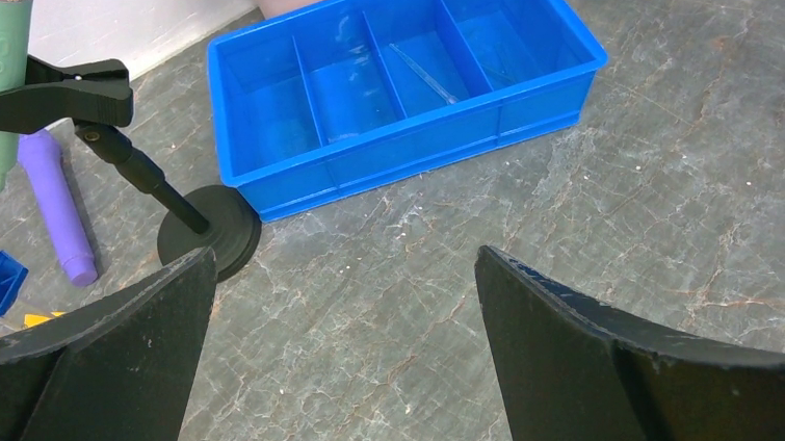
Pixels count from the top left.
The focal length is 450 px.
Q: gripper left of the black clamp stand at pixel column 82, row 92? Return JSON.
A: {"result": false}
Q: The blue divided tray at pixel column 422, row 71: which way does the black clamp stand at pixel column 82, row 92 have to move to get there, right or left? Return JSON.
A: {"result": "right"}
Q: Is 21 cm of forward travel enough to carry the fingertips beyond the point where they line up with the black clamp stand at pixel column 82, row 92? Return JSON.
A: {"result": true}
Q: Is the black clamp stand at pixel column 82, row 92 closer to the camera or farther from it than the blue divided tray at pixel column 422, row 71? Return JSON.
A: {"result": "closer"}
